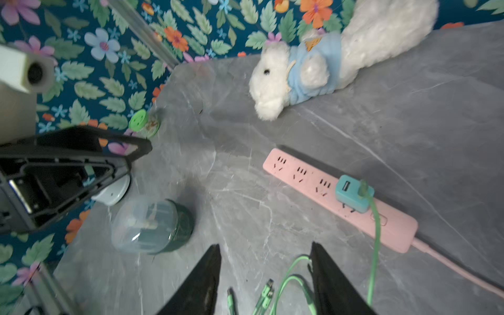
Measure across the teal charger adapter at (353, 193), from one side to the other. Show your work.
Actual size ≈ 3.0 cm
Edge pixels: (347, 205), (360, 182)
Apparent size = sqrt((360 - 347)^2 + (205 - 182)^2) = 26 px
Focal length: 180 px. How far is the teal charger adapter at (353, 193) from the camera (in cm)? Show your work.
Depth = focal length * actual size / apparent size = 180 * 3.0 / 26 = 20.8 cm
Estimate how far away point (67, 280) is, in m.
0.454
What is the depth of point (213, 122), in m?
0.482
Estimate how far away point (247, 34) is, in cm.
50.2
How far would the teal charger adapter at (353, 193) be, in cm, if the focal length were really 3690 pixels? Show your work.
Depth = focal length * actual size / apparent size = 3690 * 3.0 / 26 = 425.8 cm
